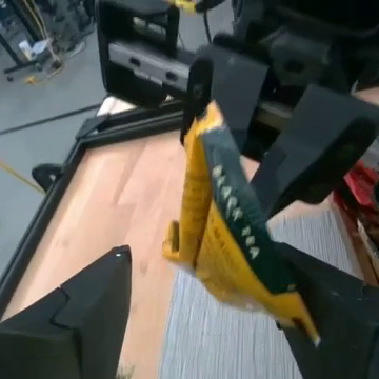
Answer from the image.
(1) Report the depth value at the sachet at (230,228). Roughly is fine.
Solution: 8 centimetres
(2) The surface at (149,138) — depth? Roughly is fine.
Solution: 60 centimetres
(3) In this picture, how far from the camera is the surface at (11,241)? Roughly is fine.
Solution: 200 centimetres
